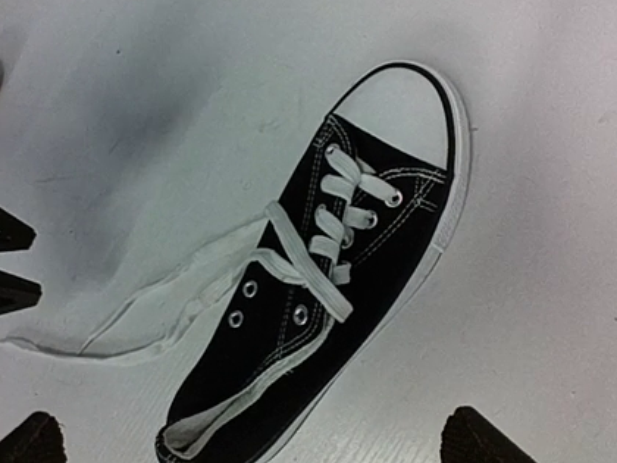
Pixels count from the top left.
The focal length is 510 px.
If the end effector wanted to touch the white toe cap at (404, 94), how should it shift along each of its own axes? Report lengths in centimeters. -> 7.7 cm right, then 1.7 cm up, then 18.6 cm forward
